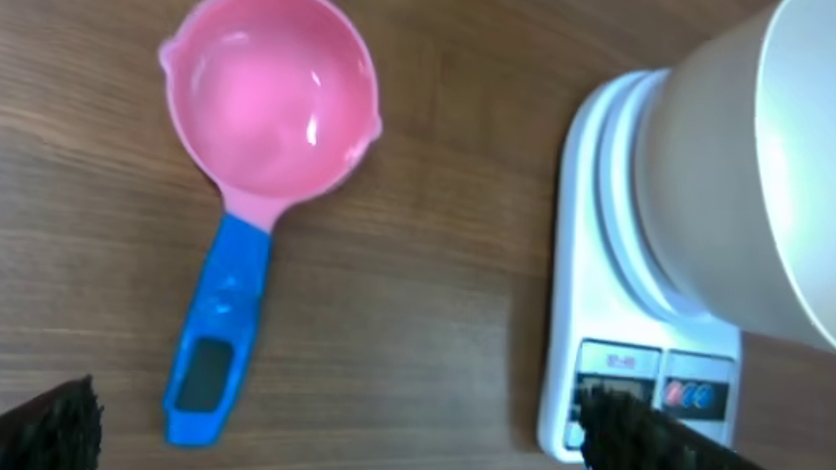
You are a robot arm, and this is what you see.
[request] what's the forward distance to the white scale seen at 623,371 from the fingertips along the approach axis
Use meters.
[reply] About 0.14 m.
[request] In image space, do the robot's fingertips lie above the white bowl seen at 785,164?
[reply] No.
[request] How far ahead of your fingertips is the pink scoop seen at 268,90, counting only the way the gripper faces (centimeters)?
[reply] The pink scoop seen at 268,90 is 14 cm ahead.
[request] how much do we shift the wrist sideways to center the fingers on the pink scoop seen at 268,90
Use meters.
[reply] Roughly 0.03 m to the left for the pink scoop seen at 268,90.
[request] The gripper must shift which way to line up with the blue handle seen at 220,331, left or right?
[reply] Left!
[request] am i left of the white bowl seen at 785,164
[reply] Yes.
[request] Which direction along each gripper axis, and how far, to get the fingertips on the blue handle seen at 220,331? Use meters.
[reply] The fingertips will meet the blue handle seen at 220,331 after a gripper-frame move of 0.04 m to the left, 0.04 m down and 0.07 m forward.
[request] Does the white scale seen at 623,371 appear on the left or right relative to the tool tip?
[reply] Right, as far as I can tell.
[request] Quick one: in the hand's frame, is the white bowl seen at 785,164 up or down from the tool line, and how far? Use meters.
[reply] The TCP, moving up or down in the gripper's frame to center on the white bowl seen at 785,164, needs to go 0.03 m down.
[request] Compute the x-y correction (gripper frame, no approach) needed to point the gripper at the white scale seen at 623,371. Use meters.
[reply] To center the white scale seen at 623,371 on the tool axis, the gripper moves 0.14 m to the right and 0.11 m down.
